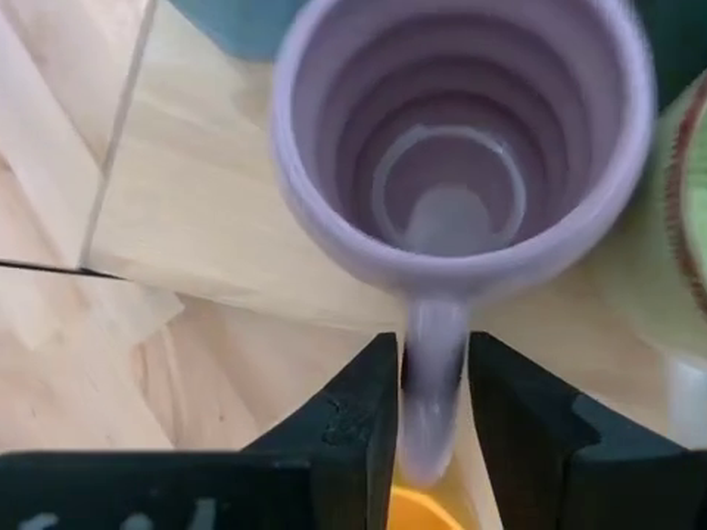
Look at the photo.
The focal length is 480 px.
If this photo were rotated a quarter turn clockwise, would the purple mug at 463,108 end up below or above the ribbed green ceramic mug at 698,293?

Above.

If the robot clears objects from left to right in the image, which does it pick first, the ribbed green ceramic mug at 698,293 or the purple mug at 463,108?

The purple mug.

